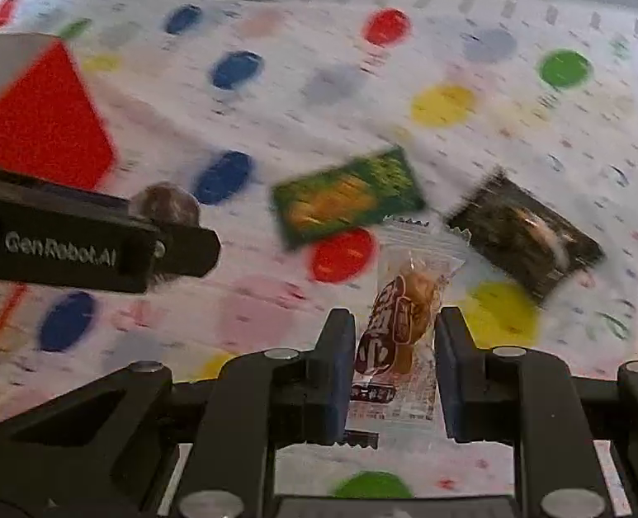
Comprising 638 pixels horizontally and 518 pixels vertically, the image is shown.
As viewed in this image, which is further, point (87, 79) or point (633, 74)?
point (87, 79)

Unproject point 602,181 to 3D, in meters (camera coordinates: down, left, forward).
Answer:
(-0.044, -0.170, 0.342)

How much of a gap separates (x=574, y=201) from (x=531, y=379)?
280mm

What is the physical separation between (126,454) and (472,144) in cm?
34.7

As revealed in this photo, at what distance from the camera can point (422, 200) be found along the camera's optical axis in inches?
13.93

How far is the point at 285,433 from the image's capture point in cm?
9.0

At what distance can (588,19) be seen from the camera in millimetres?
450

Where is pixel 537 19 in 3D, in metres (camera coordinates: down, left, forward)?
(-0.197, -0.180, 0.461)

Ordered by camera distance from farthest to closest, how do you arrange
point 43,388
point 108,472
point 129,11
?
point 129,11
point 43,388
point 108,472

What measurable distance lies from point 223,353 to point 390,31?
307mm

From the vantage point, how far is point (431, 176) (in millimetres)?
371

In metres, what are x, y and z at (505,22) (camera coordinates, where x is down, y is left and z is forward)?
(-0.193, -0.152, 0.464)

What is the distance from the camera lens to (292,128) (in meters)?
0.42

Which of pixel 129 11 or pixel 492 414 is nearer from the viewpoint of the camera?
pixel 492 414

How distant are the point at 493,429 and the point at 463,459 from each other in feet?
0.59

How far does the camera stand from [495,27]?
46.2 centimetres

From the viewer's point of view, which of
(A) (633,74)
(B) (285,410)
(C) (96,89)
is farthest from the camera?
(C) (96,89)

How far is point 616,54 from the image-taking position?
41.5 centimetres

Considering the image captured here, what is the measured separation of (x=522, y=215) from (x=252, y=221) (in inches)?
6.34

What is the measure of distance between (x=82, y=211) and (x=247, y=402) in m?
0.09

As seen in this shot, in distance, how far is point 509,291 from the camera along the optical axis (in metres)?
0.31

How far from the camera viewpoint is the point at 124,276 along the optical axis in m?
0.16

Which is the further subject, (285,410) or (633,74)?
(633,74)
